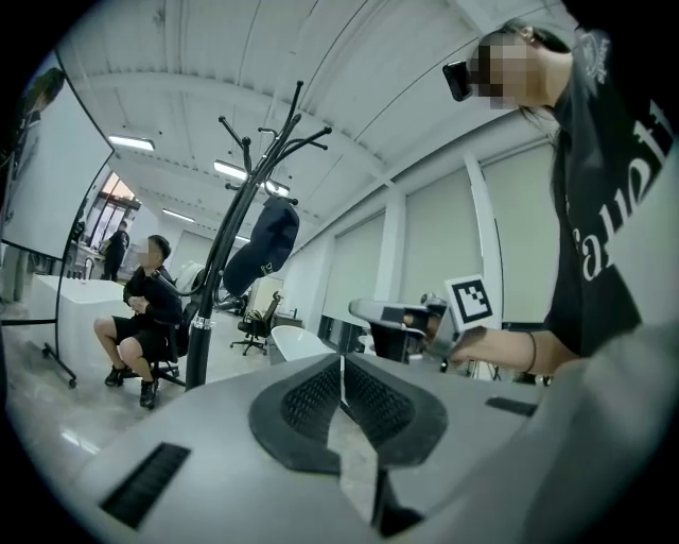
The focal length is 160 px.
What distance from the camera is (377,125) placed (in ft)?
4.493

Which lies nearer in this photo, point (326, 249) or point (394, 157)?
point (394, 157)

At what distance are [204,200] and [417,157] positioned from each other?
482.7cm

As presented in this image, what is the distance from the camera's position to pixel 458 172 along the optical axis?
128.8 centimetres

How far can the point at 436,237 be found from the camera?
4.600 ft

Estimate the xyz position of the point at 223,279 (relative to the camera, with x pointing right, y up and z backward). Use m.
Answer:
(-0.277, -0.019, -0.323)

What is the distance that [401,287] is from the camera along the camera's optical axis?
161.5 cm

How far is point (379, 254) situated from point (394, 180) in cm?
102.8

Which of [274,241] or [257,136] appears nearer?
[274,241]

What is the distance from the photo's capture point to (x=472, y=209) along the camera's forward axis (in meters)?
1.124

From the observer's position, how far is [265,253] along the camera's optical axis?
14.02 inches

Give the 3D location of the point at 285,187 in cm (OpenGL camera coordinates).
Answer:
(-85.3, 127.4, -218.9)

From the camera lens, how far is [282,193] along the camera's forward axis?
225.8cm

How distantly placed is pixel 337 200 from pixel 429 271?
209.8 cm

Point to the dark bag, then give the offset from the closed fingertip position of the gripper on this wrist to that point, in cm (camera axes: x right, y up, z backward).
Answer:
[263,248], offset (-19.1, 10.8, -23.9)

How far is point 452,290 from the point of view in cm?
18.1

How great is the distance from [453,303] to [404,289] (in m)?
1.495

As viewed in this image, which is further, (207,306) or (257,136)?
(257,136)
